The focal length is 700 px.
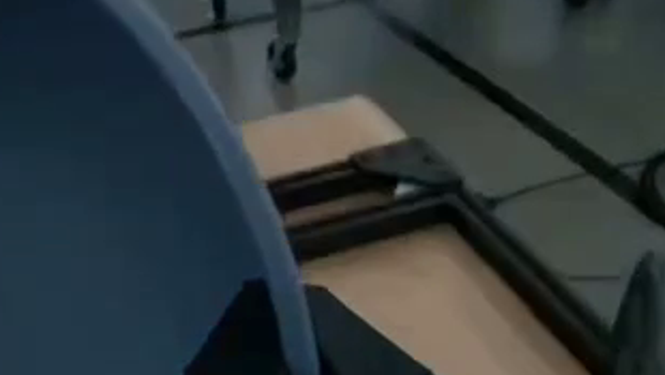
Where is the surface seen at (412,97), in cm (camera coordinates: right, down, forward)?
(23.5, -27.5, 221.9)

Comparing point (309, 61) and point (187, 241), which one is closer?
point (187, 241)

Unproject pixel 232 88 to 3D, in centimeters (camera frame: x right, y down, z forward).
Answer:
(-32.8, -32.1, 227.2)

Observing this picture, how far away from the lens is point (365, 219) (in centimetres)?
49.0

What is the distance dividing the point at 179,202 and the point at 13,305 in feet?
0.140

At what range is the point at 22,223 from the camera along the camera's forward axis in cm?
12.4

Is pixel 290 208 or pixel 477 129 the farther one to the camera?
pixel 477 129

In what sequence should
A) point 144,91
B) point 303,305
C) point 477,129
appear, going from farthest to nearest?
point 477,129 > point 144,91 > point 303,305

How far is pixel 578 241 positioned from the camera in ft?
5.412

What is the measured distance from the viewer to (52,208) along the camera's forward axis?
0.123 m

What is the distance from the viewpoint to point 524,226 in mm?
1690

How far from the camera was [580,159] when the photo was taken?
1.927 metres

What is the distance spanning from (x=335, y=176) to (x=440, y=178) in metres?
0.075

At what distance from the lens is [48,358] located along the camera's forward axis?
126mm

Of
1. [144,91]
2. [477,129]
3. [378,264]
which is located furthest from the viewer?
[477,129]

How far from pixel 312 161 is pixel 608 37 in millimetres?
2221

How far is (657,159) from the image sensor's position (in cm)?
184.7

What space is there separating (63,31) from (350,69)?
7.534ft

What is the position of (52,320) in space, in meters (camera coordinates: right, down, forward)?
(-0.053, 0.025, 0.126)

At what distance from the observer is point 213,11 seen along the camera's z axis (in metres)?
2.702

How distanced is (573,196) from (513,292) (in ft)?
4.629

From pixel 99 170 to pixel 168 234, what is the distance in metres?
0.017

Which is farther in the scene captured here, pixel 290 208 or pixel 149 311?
pixel 290 208
